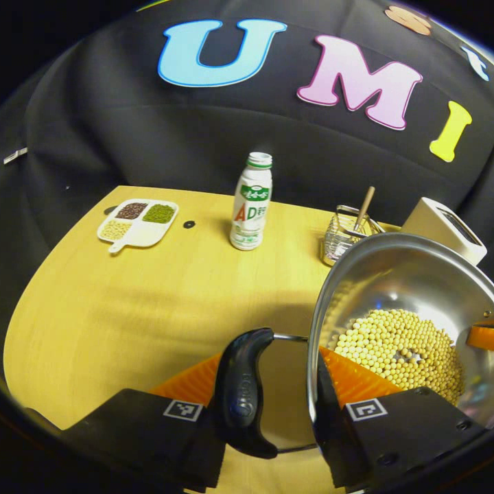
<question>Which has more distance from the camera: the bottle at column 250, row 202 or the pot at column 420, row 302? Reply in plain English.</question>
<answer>In this photo, of the pot at column 420, row 302 and the bottle at column 250, row 202, the more distant one is the bottle.</answer>
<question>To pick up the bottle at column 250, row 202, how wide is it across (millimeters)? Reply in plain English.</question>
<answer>To grasp the bottle at column 250, row 202, the gripper must open about 58 millimeters.</answer>
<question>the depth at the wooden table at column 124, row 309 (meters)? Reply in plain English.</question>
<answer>Seen from the camera, the wooden table at column 124, row 309 lies at a depth of 0.271 meters.</answer>
